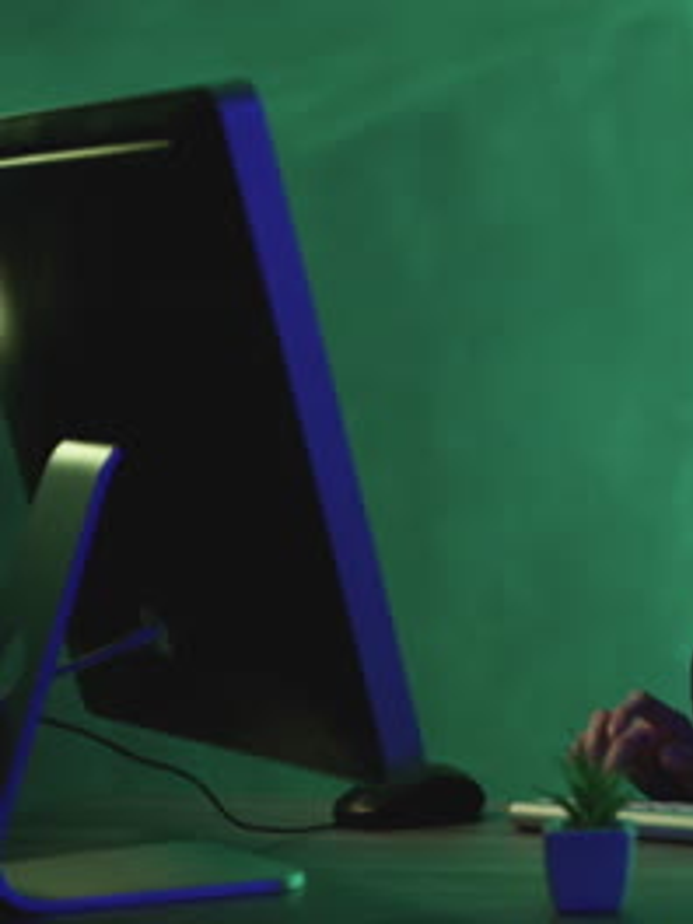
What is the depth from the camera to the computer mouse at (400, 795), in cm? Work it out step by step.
Opposite edges: (333, 804), (485, 794)
Real size across the view: about 10.7 cm
Size in pixels = sqrt((485 - 333)^2 + (804 - 794)^2) = 152 px
Focal length: about 3630 px
Distance from the camera = focal length * real size / size in pixels = 3630 * 10.7 / 152 = 255.5 cm
